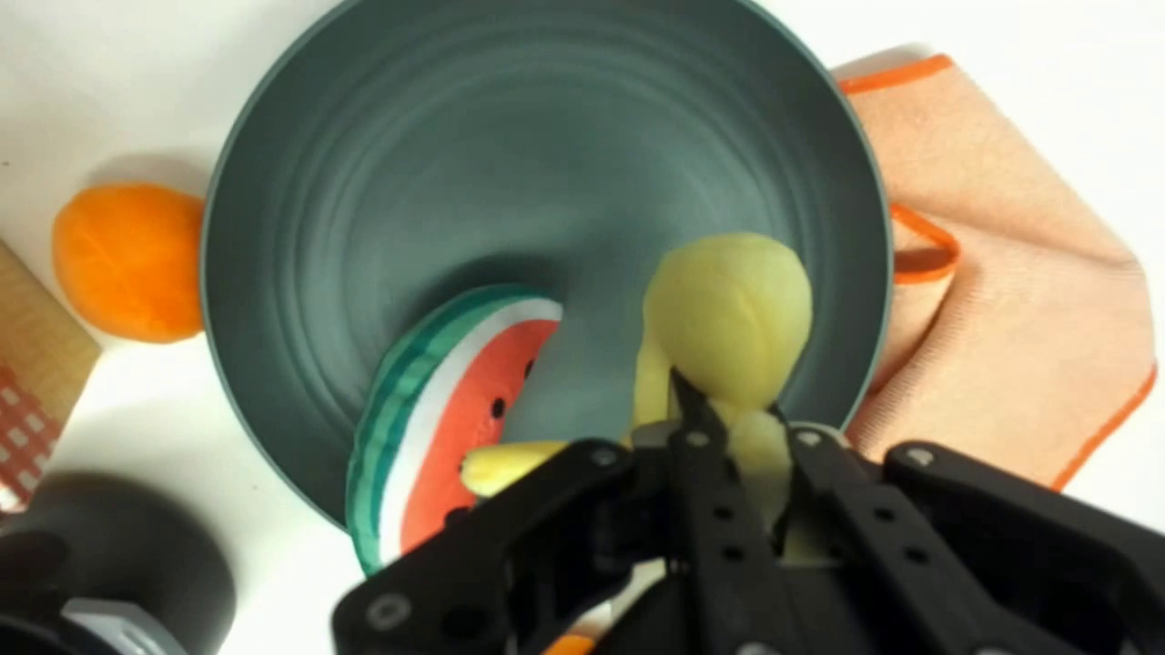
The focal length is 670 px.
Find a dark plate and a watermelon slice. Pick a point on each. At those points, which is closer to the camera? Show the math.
Dark plate: pixel (546, 155), depth ≈ 25.1 cm
Watermelon slice: pixel (447, 418), depth ≈ 20.0 cm
Compare the depths: 20.0 < 25.1
Closer: watermelon slice
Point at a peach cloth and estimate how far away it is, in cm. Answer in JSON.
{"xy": [1028, 290], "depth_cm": 25.1}
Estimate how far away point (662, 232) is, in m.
0.267
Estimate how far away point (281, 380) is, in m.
0.260
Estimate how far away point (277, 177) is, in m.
0.230
